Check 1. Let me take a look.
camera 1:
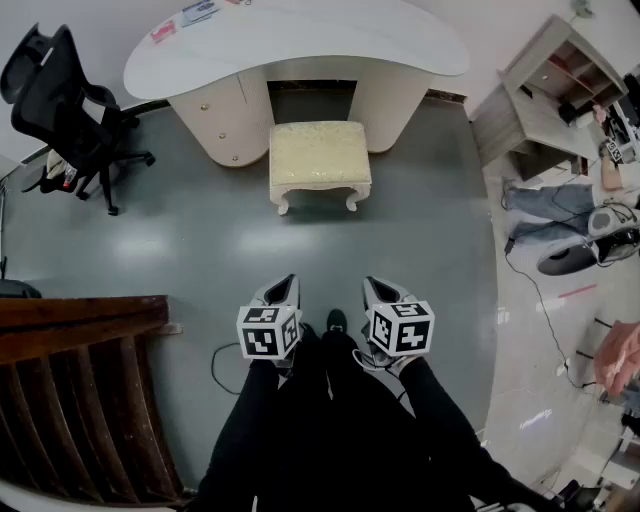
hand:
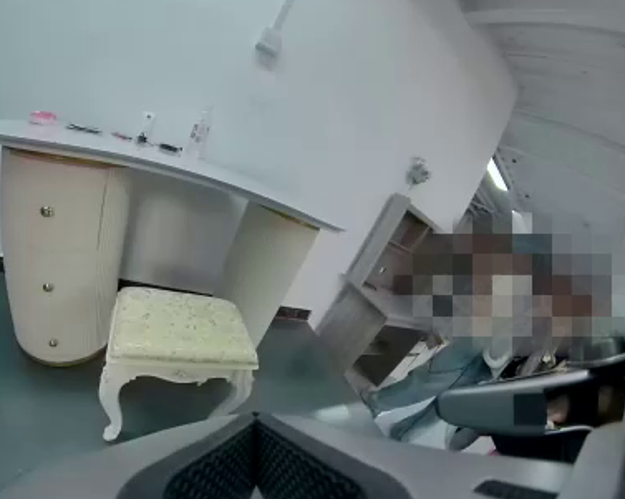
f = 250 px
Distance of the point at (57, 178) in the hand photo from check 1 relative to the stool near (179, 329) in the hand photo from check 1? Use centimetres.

45.4cm

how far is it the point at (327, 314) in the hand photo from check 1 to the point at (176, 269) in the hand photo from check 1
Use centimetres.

106.4cm

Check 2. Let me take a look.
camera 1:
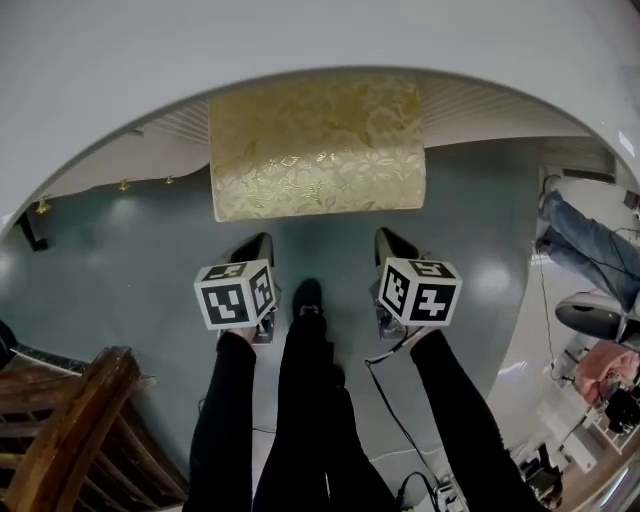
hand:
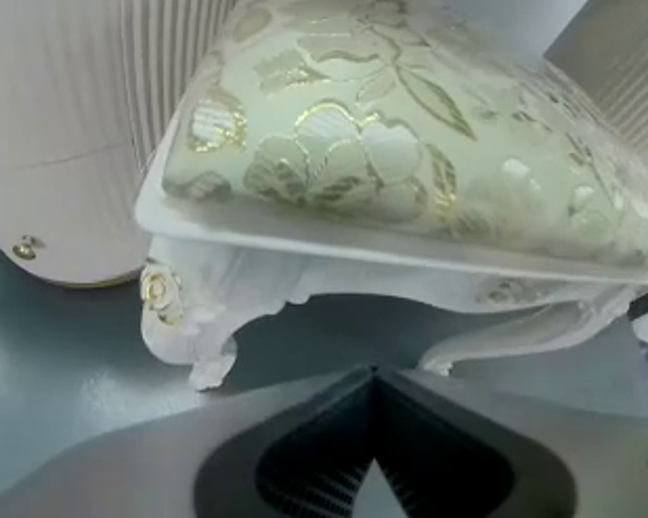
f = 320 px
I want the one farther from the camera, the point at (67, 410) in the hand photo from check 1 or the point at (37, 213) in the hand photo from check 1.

The point at (67, 410) in the hand photo from check 1

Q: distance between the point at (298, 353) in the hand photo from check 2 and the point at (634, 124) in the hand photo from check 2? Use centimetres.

54.9cm

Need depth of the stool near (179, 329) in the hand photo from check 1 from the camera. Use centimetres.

49.4cm

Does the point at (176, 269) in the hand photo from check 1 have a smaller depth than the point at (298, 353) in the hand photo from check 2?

No

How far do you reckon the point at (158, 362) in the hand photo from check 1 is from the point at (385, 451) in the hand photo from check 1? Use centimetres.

50.9cm

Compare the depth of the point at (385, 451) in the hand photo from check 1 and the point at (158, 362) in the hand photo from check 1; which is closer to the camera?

The point at (385, 451) in the hand photo from check 1

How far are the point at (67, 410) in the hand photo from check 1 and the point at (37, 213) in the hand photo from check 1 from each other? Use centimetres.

60.7cm

